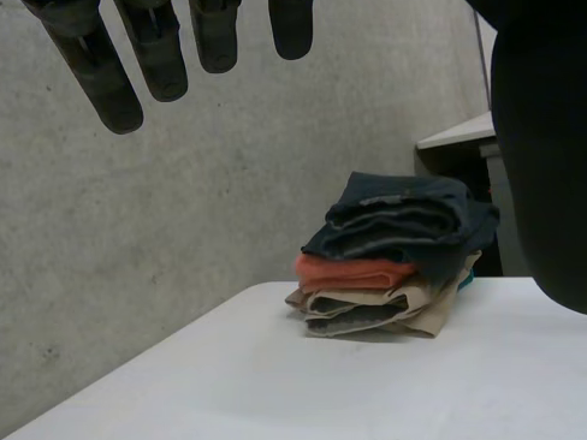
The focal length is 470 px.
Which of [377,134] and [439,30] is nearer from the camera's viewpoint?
[377,134]

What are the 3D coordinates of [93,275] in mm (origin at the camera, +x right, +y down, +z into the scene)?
(-315, 88, 747)

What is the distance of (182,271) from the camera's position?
88.4 centimetres

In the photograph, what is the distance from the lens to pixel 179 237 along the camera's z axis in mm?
885

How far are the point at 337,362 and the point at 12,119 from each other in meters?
0.560

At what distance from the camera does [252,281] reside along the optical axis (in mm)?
1026

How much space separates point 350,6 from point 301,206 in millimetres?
700

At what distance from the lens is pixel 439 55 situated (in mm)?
2047

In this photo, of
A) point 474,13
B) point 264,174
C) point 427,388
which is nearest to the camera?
point 427,388

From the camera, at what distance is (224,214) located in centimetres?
97.8

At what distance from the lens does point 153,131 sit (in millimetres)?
859

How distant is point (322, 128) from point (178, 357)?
76.8 cm

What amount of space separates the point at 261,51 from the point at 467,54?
1.651 m

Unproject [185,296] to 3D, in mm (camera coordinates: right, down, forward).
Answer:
(-201, 143, 887)

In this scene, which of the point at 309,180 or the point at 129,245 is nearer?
the point at 129,245

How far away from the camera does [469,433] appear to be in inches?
15.94

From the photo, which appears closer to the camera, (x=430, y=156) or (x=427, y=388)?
(x=427, y=388)

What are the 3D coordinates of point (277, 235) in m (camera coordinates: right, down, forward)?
(-0.037, 0.036, 1.104)

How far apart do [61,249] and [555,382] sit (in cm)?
66.6

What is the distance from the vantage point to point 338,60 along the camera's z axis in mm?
1379

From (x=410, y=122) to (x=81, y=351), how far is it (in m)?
1.399

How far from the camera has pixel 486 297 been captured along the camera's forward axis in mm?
658

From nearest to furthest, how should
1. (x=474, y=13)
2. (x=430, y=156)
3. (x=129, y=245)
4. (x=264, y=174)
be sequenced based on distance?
1. (x=129, y=245)
2. (x=264, y=174)
3. (x=430, y=156)
4. (x=474, y=13)
